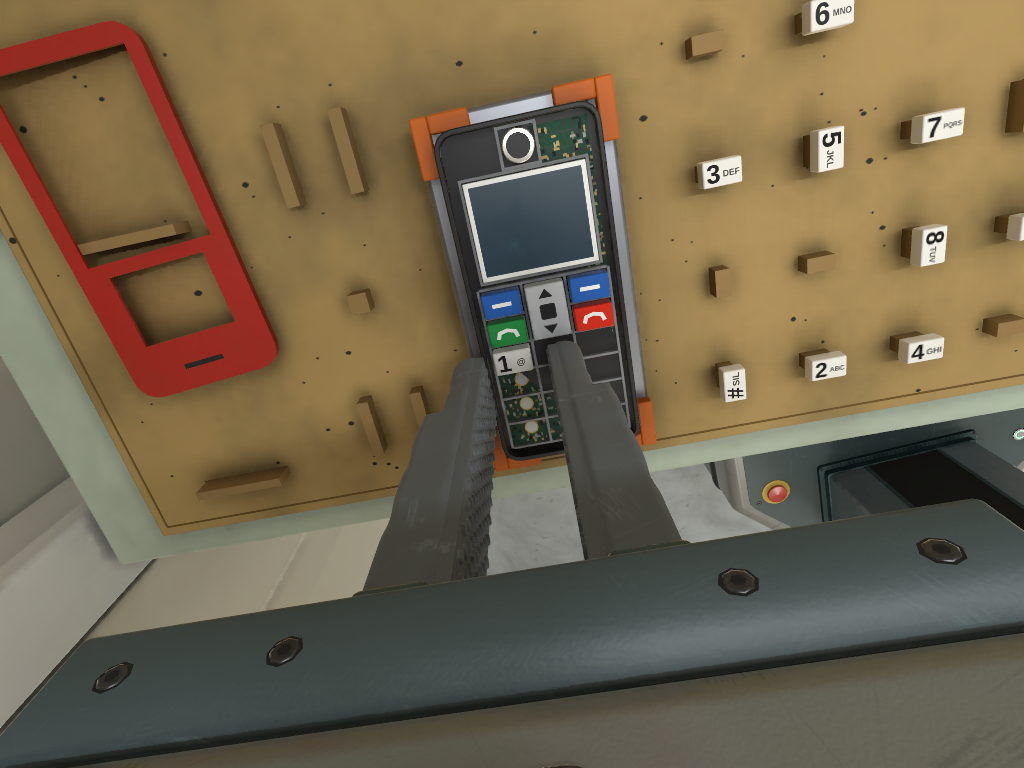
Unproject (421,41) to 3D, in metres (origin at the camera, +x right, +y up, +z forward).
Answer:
(-0.032, 0.121, 0.196)

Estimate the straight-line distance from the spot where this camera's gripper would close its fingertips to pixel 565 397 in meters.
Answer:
0.053

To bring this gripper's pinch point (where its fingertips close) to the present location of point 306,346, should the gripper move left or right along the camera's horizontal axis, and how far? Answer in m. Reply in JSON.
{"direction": "left", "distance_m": 0.091}

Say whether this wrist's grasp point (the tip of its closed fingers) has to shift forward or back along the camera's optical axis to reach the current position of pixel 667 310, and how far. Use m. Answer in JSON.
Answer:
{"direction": "forward", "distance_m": 0.024}

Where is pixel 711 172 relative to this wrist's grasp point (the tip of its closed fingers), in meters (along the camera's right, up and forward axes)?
(0.068, 0.074, -0.010)

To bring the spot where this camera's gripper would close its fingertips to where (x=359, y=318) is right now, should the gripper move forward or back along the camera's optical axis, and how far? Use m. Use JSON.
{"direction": "forward", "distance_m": 0.025}

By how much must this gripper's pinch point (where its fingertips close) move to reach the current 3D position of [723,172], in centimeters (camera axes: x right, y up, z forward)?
(7.2, 7.4, -1.0)

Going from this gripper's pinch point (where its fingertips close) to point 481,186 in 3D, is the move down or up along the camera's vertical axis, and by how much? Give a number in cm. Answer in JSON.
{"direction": "up", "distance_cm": 6.5}

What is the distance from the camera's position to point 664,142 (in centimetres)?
20.8

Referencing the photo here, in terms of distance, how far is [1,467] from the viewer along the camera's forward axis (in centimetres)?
37.0

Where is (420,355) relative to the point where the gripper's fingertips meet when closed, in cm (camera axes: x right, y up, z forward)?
(-4.3, 1.1, 3.1)

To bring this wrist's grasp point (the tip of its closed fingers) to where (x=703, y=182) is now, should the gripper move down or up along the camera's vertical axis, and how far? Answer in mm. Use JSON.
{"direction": "up", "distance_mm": 71}

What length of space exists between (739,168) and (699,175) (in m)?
0.014

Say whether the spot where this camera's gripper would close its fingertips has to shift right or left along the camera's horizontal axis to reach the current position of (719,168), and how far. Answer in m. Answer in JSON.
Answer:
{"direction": "right", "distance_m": 0.070}

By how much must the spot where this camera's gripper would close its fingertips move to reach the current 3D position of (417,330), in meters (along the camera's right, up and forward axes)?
(-0.043, 0.021, 0.027)

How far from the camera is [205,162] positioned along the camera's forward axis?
0.692 ft

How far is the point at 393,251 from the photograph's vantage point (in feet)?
0.732

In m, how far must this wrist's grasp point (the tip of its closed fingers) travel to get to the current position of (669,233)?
0.084
